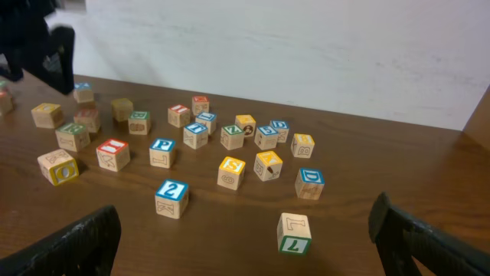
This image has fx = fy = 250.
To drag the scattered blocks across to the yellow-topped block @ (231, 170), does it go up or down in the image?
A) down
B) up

A) down

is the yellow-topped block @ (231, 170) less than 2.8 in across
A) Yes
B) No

A) Yes

